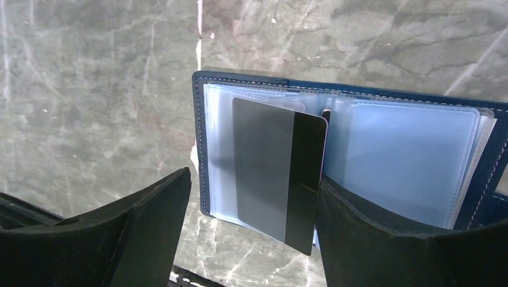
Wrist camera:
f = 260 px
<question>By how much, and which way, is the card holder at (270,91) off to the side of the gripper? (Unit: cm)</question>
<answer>Roughly 1.2 centimeters to the right.</answer>
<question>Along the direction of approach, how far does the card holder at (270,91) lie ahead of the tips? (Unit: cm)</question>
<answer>Around 3.2 centimeters to go.</answer>
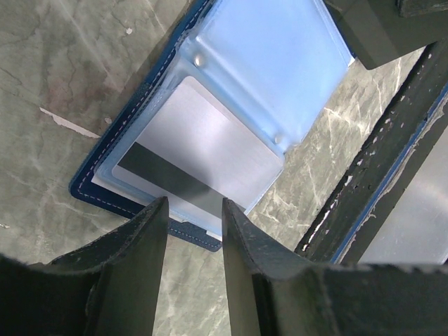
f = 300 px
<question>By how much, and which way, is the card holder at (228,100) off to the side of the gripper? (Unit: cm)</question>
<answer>Roughly 1.6 centimeters to the right.</answer>
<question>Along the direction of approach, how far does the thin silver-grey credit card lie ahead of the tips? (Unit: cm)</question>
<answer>Around 1.5 centimeters to go.</answer>
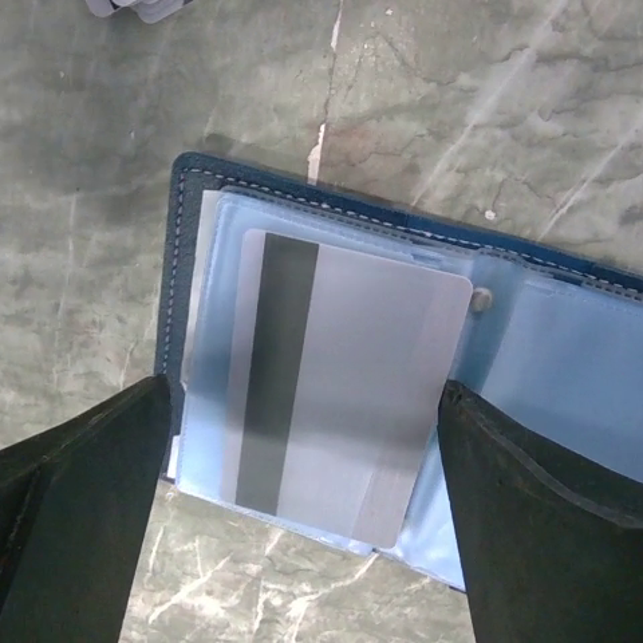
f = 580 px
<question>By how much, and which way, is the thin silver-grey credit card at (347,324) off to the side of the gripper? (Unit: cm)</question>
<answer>Roughly 1.2 centimeters to the right.</answer>
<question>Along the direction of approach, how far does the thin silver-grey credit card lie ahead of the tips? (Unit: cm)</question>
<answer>Around 0.8 centimeters to go.</answer>
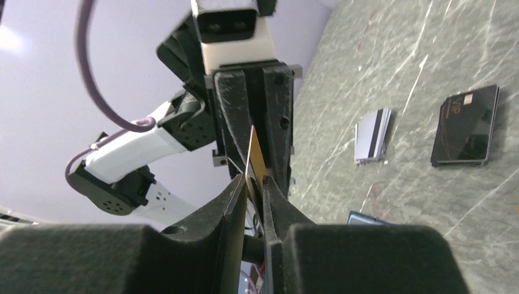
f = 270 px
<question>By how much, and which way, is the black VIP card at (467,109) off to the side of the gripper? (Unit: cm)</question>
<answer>Roughly 23.6 centimeters to the right.</answer>
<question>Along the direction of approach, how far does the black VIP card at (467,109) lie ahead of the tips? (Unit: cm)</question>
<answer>Around 14.2 centimeters to go.</answer>
